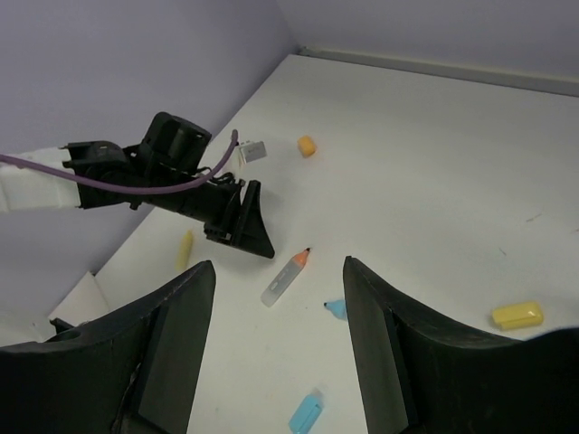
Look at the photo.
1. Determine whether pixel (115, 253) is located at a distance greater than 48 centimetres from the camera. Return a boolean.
true
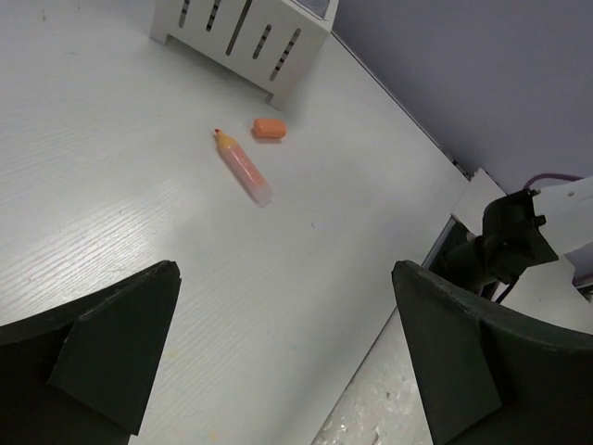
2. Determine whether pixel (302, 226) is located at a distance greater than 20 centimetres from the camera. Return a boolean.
true
